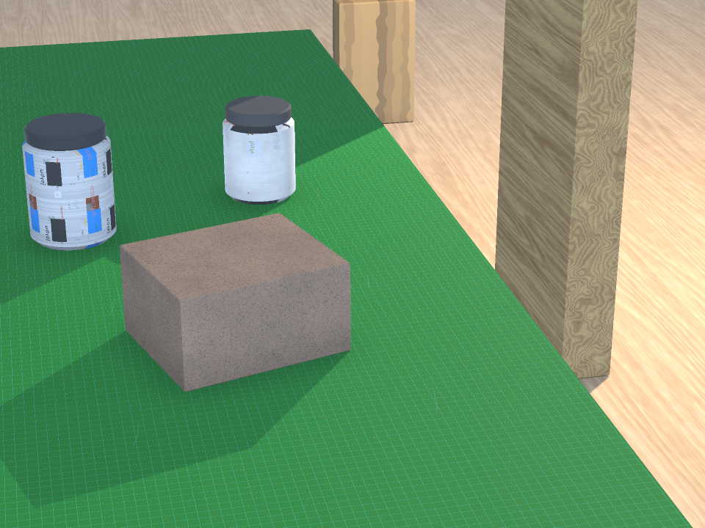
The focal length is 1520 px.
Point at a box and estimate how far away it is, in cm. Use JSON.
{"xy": [235, 300], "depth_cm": 127.7}
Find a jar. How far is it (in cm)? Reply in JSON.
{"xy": [69, 181], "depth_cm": 153.2}
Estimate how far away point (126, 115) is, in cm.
197.9
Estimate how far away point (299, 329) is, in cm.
132.1
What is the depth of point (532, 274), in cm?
285.7
